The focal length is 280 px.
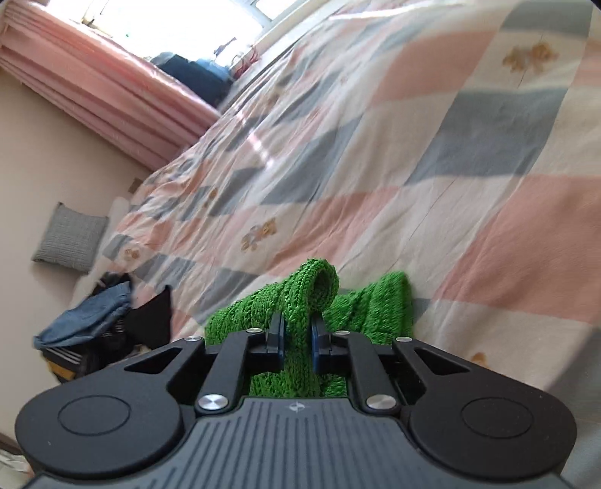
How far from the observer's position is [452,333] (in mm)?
176

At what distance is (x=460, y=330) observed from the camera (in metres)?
0.173

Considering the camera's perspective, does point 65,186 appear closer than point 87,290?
No

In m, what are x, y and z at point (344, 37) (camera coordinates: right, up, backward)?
(0.127, 0.599, -0.653)

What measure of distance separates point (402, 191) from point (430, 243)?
0.263 feet

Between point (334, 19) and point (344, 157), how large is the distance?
2.647 feet

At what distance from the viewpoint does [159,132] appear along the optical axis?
179.3cm

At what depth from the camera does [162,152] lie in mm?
1932

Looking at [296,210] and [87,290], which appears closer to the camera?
[296,210]

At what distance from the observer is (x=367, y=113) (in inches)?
14.08

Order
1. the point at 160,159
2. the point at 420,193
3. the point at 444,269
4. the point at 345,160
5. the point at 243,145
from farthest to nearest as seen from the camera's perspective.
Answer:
the point at 160,159 > the point at 243,145 > the point at 345,160 > the point at 420,193 > the point at 444,269

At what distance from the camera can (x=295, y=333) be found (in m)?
0.124

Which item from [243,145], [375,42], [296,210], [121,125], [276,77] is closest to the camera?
[296,210]

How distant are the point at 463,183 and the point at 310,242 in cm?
20.7

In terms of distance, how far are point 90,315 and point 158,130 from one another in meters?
1.478

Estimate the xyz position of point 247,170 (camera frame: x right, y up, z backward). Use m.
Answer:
(-0.123, 0.173, -0.641)

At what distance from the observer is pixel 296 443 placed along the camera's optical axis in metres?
0.044

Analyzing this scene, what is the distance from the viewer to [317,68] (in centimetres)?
67.3

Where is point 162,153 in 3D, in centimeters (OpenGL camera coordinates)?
(-105.9, 71.0, -193.9)

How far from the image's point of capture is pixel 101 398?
0.156 feet

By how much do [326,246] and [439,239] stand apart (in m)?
0.154

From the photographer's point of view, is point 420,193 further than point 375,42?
No

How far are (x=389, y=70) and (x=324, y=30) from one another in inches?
26.22
